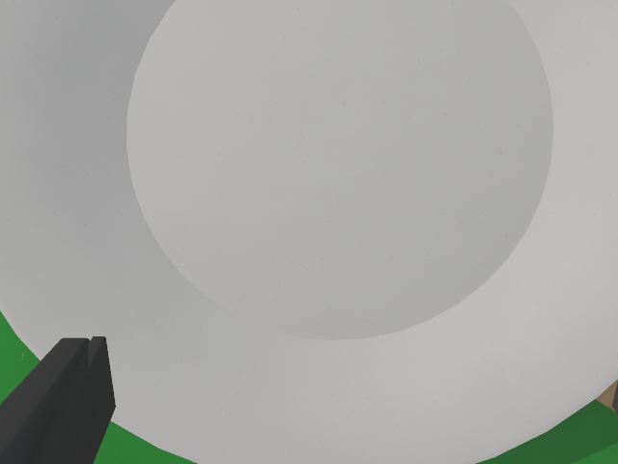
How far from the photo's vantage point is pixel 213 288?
0.230 metres

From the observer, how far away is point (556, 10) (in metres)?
0.193

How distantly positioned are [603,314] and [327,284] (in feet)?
0.297

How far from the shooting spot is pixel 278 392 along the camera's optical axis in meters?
0.238

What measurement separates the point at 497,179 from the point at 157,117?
0.108 meters

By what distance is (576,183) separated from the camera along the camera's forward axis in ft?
0.697

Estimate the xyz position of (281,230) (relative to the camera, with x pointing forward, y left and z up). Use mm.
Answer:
(222, 9, 0)

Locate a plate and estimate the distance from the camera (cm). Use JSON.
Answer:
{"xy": [337, 206], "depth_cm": 21.9}

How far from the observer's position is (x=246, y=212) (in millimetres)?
220

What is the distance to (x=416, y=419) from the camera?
9.33 inches

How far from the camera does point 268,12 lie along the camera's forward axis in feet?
0.645

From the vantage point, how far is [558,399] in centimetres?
22.7

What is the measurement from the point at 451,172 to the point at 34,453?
15.8cm

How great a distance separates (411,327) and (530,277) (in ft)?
0.142

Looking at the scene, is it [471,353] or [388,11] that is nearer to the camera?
[388,11]

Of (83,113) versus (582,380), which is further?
(582,380)

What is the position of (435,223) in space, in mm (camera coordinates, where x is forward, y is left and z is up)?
(221, -41, 3)
